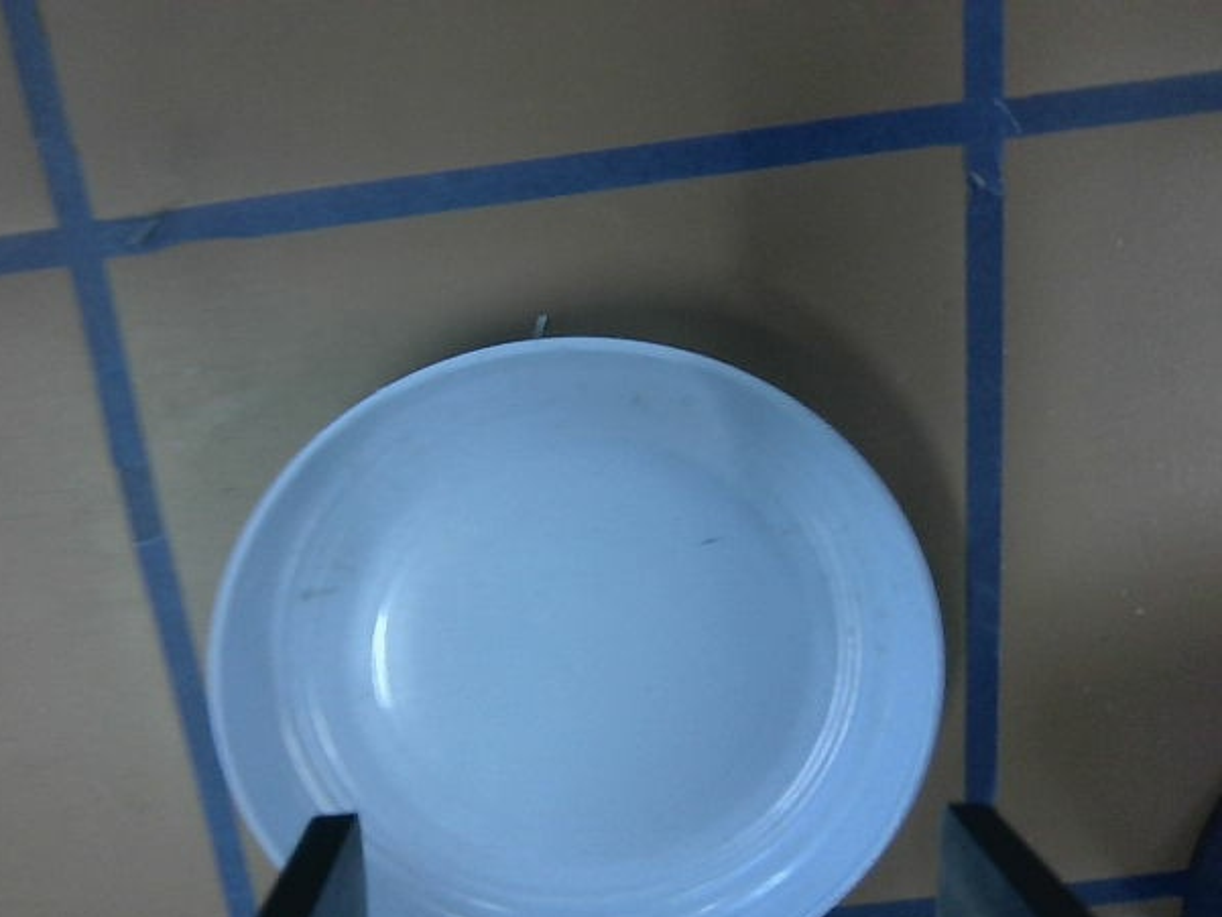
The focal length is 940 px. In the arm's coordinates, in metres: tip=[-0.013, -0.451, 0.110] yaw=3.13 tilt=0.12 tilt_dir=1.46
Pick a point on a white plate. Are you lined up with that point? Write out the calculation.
White plate: at (578, 615)
Going straight down, the gripper lands at: (623, 603)
Error right in the image: about -0.013 m
Error up in the image: about -0.003 m
Image right, in the arm's axes = (cos(yaw), sin(yaw)) = (cos(3.13), sin(3.13)) = (-1.000, 0.012)
Image up, in the arm's axes = (-sin(yaw), cos(yaw)) = (-0.012, -1.000)
Move = error right * image right + error up * image up = -0.013 * (-1.000, 0.012) + (-0.003) * (-0.012, -1.000) = (0.013, 0.003) m
New position = tip + move = (-0.013, -0.451) + (0.013, 0.003) = (0.000, -0.448) m
Length of the move = sqrt(0.013^2 + 0.003^2) = 0.013 m
Lined up (within 0.02 m)? 0.013 < 0.02, so yes
